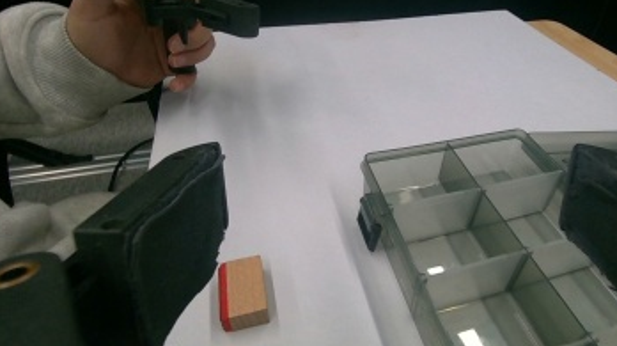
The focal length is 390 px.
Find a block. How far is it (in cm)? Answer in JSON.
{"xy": [243, 293], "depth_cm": 21.0}
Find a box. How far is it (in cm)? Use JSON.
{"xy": [481, 224], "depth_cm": 25.0}
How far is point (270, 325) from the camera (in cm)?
21.2
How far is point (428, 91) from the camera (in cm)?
41.1
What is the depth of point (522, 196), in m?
0.261
